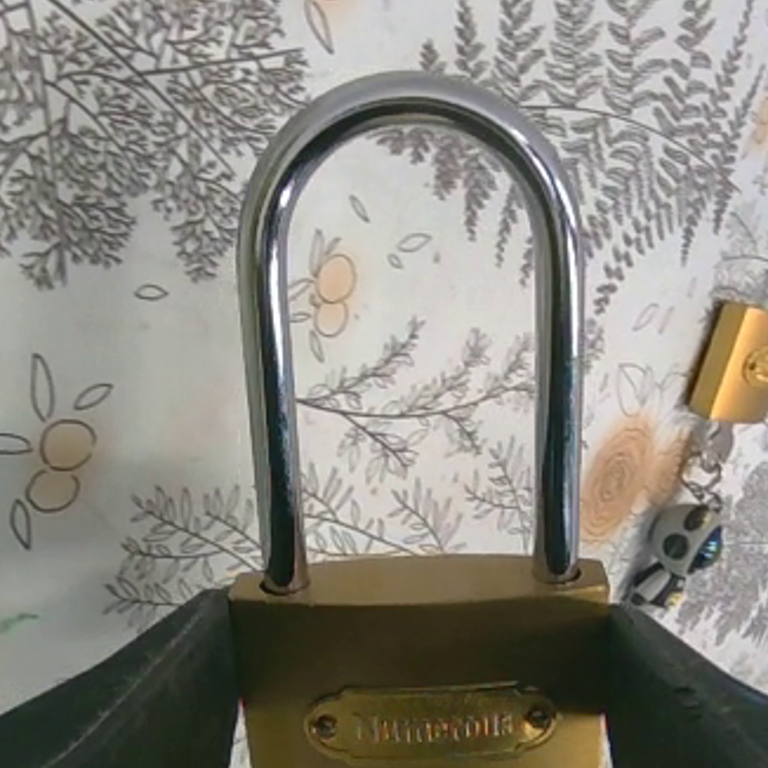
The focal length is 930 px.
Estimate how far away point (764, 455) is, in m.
0.41
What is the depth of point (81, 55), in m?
0.13
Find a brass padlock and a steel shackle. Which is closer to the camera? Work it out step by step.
Brass padlock: pixel (418, 689), depth: about 13.8 cm
Steel shackle: pixel (382, 100), depth: about 11.1 cm
Compare the depths: 11.1 < 13.8
Closer: steel shackle
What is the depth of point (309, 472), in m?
0.20
